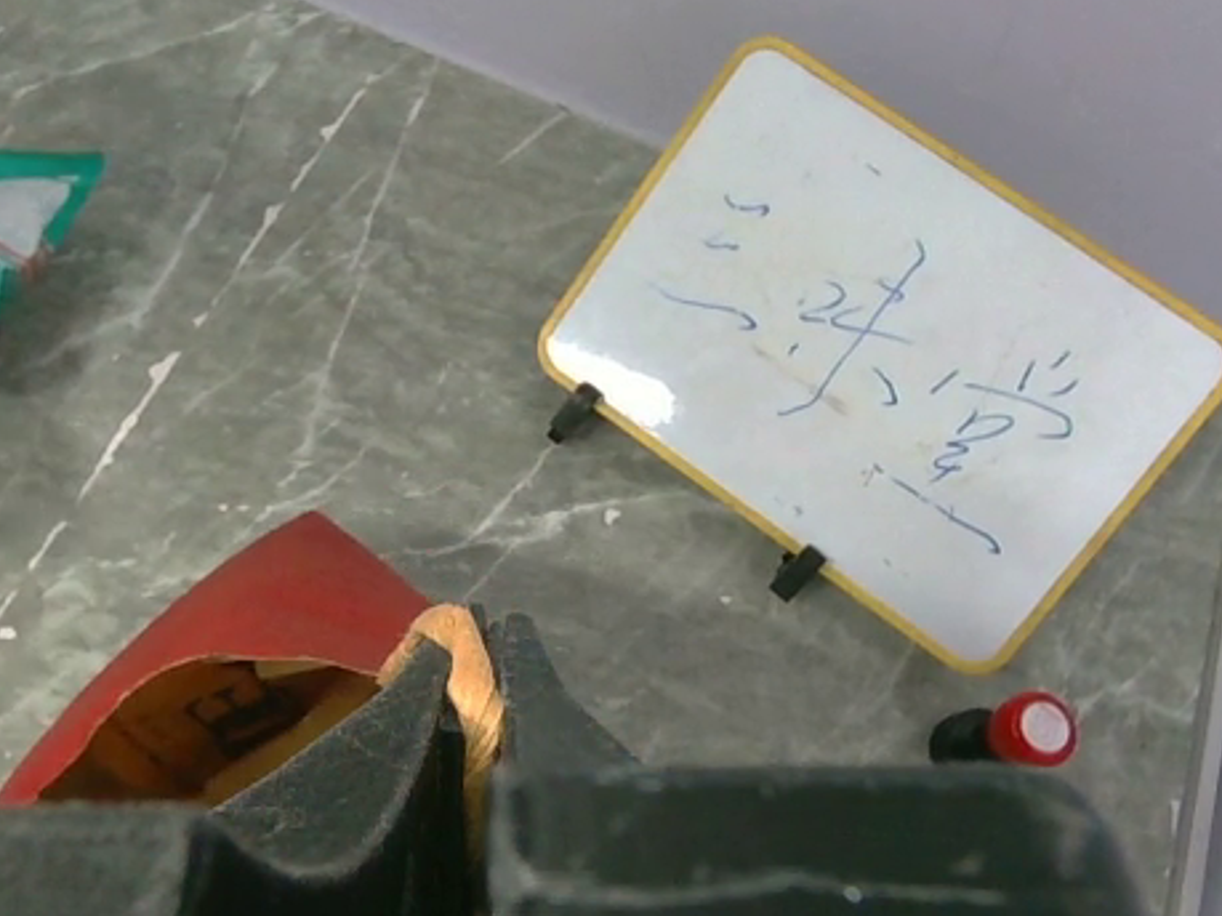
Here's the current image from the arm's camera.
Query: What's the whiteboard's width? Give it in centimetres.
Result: 21.0
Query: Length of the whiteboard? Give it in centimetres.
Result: 29.7
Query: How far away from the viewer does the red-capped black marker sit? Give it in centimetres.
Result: 48.0
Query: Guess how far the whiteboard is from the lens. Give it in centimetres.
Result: 54.4
